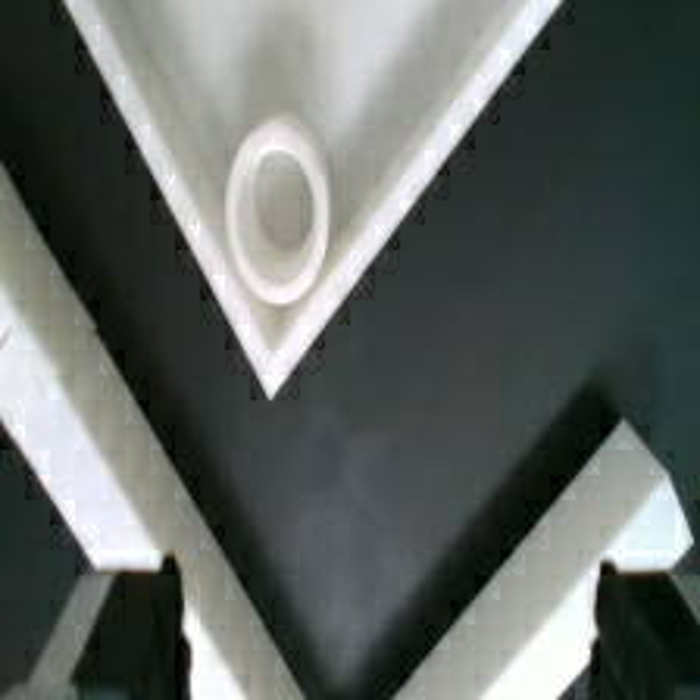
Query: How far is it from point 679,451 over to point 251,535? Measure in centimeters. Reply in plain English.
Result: It's about 18.3 centimeters.
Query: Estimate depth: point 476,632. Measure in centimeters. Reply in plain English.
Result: The camera is 20.6 centimeters from point 476,632.
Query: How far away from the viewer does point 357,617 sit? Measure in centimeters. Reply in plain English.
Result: Looks like 21.7 centimeters.
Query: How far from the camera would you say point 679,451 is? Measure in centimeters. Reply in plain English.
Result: It's roughly 21.0 centimeters from the lens.
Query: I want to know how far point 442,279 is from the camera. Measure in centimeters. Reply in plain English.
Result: About 19.3 centimeters from the camera.
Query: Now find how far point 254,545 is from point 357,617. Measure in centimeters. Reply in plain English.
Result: Estimated: 4.9 centimeters.
